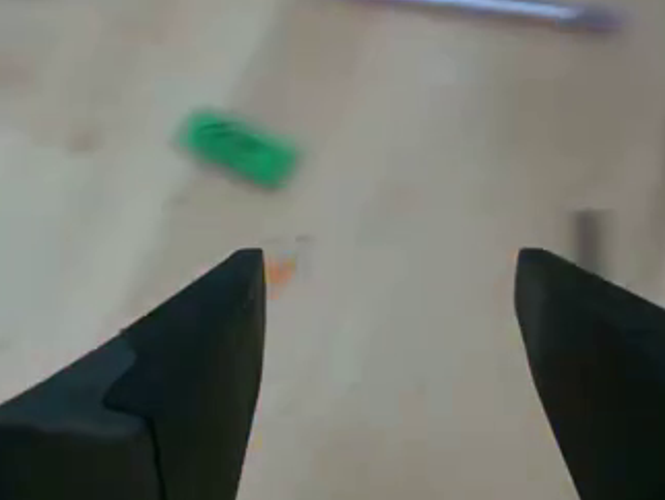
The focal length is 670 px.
Where should a robot be, right or left of the purple pen @ [471, 1], to pull it away from the side edge of the picture it's nearest? Return JSON.
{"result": "left"}

If an outpainting tool extended the scene outward past the purple pen @ [471, 1], away from the green eraser @ [240, 149], which border would grow, right or left? Return JSON.
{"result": "right"}

